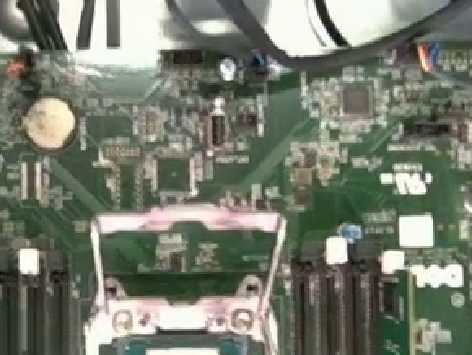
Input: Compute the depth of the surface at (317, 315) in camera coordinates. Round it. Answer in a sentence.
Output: Seen from the camera, the surface at (317, 315) lies at a depth of 26 cm.
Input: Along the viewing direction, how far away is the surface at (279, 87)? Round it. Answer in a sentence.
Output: The scene depth at the surface at (279, 87) is 27 cm.
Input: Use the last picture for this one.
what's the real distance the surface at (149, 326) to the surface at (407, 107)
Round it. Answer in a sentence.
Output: The real-world distance between the surface at (149, 326) and the surface at (407, 107) is approximately 14 cm.
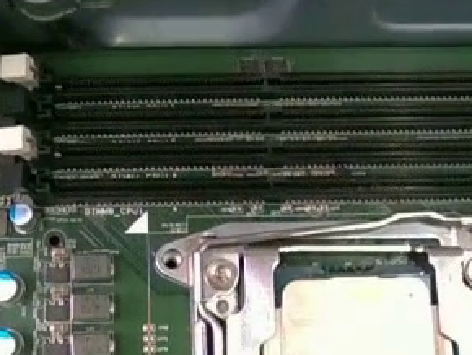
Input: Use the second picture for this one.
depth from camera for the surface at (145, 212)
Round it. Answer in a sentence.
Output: From where the picture was taken, the surface at (145, 212) is about 18 cm away.
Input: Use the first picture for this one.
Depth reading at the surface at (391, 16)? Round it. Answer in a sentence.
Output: The image puts the surface at (391, 16) at a depth of 29 cm.
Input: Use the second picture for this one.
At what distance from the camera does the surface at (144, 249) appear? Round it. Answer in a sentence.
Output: The depth of the surface at (144, 249) is 17 cm.
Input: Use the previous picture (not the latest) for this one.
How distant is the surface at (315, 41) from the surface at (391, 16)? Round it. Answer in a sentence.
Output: In the real scene, the surface at (391, 16) and the surface at (315, 41) are separated by 3 cm, point to point.
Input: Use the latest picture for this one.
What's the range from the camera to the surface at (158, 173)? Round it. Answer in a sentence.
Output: Measured from the camera, the surface at (158, 173) is 18 cm away.
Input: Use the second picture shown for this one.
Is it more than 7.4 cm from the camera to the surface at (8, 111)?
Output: yes
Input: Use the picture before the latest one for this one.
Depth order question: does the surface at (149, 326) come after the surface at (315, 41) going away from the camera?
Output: no
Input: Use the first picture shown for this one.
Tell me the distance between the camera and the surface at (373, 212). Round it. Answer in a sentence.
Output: Seen from the camera, the surface at (373, 212) lies at a depth of 27 cm.
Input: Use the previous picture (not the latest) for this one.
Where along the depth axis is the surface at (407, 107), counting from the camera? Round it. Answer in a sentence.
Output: The surface at (407, 107) lies at roughly 27 cm from the camera.
